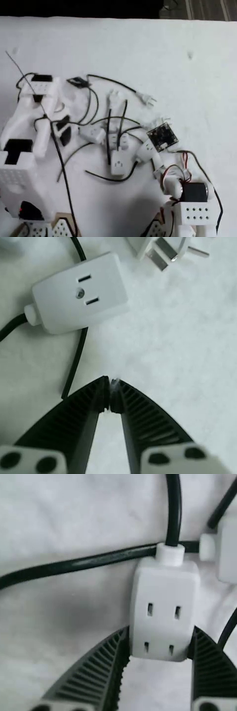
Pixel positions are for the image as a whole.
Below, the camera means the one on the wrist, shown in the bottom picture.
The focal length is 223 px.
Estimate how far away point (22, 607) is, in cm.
11.7
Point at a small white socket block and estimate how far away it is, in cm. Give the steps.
Position in the image: (163, 604)
Edge pixels: (130, 604), (193, 613)
Apparent size = sqrt((193 - 130)^2 + (613 - 604)^2) = 64 px
Physical size: about 3.1 cm
Distance from the camera = focal length * physical size / apparent size = 223 * 3.1 / 64 = 10.8 cm
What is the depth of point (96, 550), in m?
0.105
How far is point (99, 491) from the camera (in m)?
0.091
